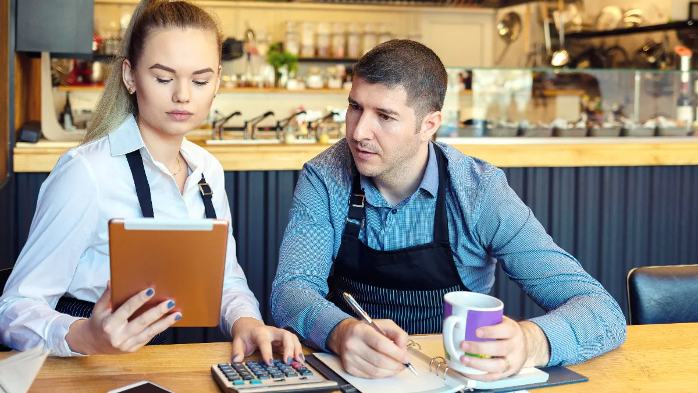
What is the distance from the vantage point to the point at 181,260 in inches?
39.3

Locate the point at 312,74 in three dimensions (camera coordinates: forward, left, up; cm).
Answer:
(643, 33, 109)

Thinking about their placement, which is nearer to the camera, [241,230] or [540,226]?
[540,226]

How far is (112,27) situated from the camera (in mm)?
6125

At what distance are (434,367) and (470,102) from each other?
2417 mm

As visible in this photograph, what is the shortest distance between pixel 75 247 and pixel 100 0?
532cm

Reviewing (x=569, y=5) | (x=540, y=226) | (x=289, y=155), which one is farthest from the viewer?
(x=569, y=5)

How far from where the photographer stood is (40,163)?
2.79 m

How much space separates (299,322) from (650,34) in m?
5.19

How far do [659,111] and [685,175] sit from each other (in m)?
0.35

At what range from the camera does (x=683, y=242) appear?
137 inches

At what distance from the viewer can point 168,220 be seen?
37.9 inches

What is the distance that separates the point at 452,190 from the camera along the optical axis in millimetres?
1683

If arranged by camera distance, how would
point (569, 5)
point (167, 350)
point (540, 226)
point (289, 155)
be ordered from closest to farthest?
point (167, 350)
point (540, 226)
point (289, 155)
point (569, 5)

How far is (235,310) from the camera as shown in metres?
1.50

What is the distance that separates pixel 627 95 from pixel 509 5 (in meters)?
3.55

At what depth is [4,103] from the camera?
2613 millimetres

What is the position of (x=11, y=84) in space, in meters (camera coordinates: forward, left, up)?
(2.75, 1.29, 0.43)

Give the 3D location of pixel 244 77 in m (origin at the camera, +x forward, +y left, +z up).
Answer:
(6.31, 0.92, 1.05)

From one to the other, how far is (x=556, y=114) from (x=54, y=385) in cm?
291

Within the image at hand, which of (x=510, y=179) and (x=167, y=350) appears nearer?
(x=167, y=350)

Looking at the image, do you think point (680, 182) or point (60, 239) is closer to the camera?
point (60, 239)

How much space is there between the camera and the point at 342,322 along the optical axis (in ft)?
4.20
